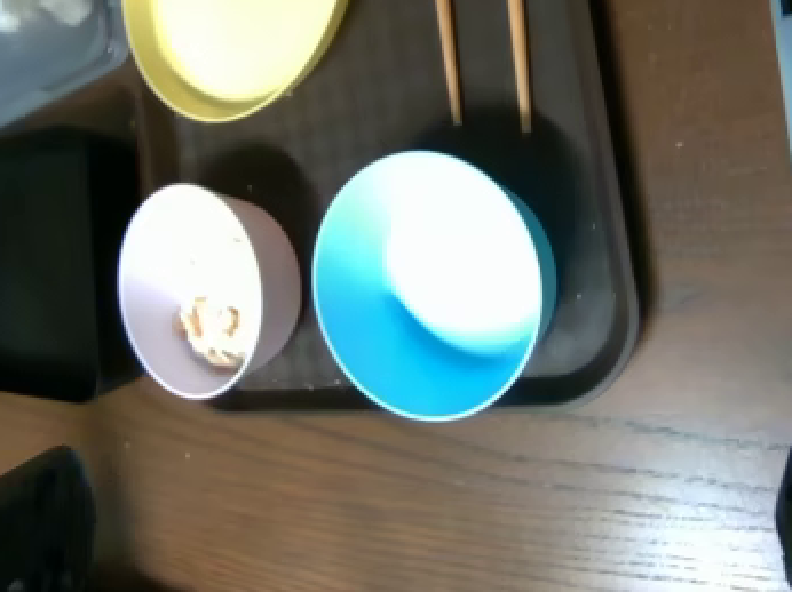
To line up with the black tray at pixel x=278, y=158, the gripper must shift left.
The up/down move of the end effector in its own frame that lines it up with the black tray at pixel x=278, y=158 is 68 mm down.
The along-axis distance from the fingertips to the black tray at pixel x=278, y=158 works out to 340 mm.
